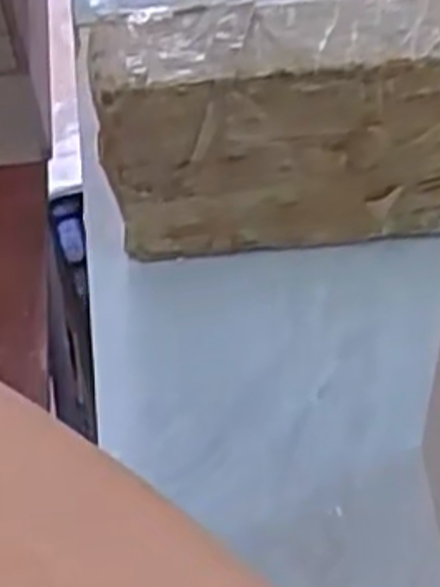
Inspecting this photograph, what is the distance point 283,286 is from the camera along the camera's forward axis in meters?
0.460

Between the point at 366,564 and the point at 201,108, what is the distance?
0.179 metres

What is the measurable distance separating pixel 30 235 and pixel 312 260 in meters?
0.373

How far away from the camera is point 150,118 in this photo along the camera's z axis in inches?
15.92

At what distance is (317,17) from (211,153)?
0.063m

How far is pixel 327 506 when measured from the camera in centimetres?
40.4

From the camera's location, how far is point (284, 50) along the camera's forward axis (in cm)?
39.5

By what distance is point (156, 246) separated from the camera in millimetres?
467

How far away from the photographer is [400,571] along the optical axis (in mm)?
382

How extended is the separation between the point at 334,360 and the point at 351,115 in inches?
3.78

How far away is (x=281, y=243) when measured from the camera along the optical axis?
0.469m

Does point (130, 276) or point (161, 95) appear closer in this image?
point (161, 95)

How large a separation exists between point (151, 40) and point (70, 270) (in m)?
0.767

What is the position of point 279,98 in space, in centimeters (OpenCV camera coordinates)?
(2.2, -7.1, 40.3)

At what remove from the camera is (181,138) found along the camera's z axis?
0.414 meters

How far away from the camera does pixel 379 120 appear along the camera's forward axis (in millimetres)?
410

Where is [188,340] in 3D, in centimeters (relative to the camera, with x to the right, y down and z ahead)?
(-1.3, 2.0, 45.5)

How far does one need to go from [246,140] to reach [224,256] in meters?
0.069

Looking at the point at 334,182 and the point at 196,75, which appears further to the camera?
the point at 334,182

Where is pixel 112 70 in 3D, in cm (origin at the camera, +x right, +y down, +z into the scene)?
(-3.9, -7.9, 39.2)

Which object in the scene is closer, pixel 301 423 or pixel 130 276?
pixel 301 423
